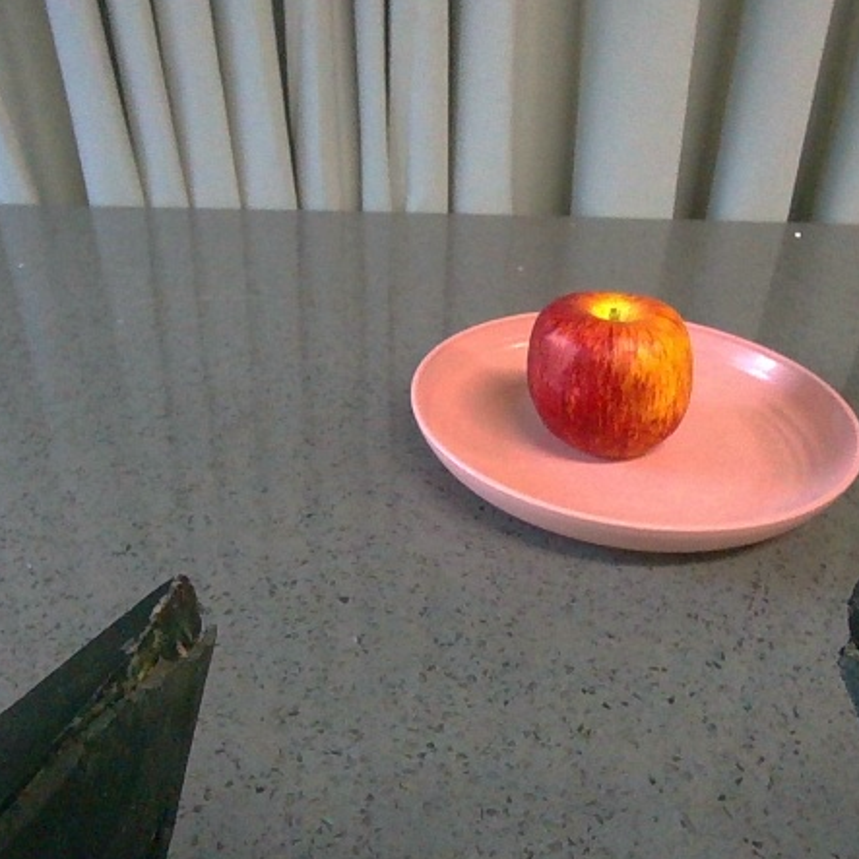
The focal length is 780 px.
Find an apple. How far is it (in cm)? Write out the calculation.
Pixel: (611, 377)
Edges: (528, 375), (693, 375)
Size in pixels = 693 - 528 = 165 px
Physical size ≈ 6.8 cm
Depth = focal length · physical size / size in pixels = 780 · 6.8 / 165 = 32.1 cm
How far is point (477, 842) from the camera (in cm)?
19.3
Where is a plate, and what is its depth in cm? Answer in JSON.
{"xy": [753, 474], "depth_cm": 33.2}
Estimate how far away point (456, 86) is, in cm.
67.4
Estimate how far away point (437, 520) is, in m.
0.308
